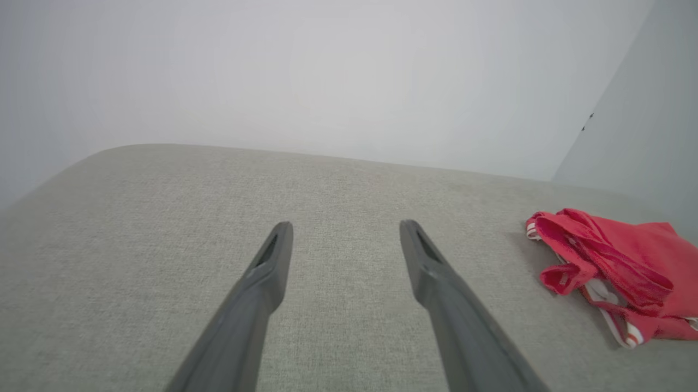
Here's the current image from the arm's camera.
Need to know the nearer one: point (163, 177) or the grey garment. not in this picture
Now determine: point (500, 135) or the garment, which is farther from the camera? point (500, 135)
